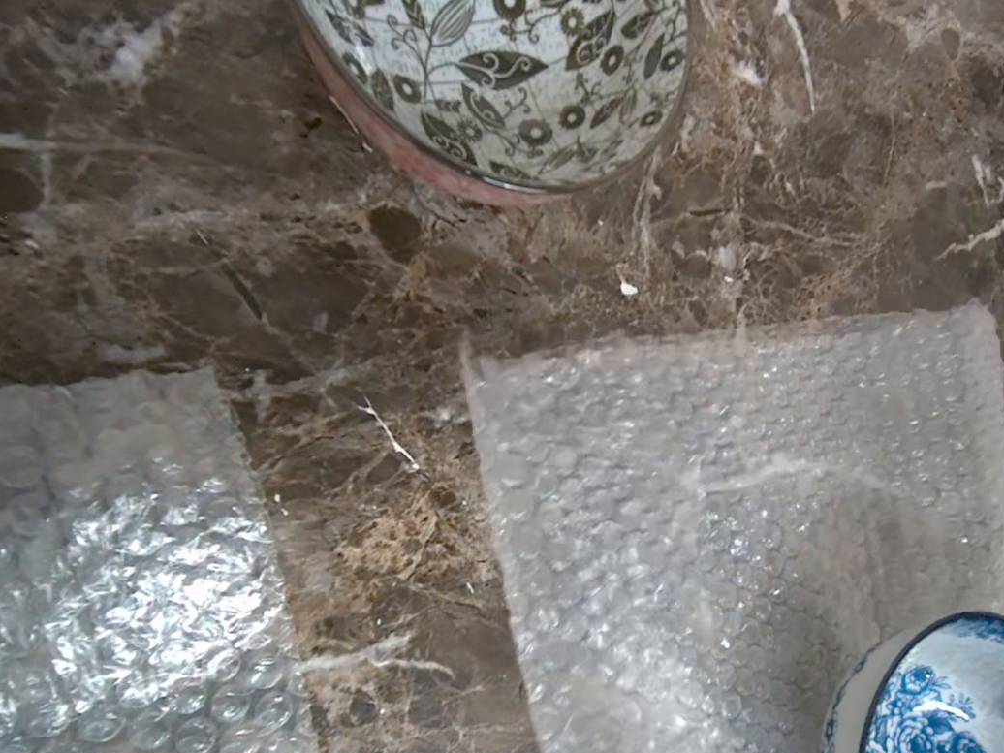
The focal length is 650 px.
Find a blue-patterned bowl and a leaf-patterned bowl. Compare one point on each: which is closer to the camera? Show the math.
Blue-patterned bowl: pixel (917, 729), depth ≈ 26.0 cm
Leaf-patterned bowl: pixel (497, 15), depth ≈ 21.8 cm
Comparison: 21.8 < 26.0
Answer: leaf-patterned bowl
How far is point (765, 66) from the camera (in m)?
0.288
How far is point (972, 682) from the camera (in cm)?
26.0
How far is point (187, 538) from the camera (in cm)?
17.5
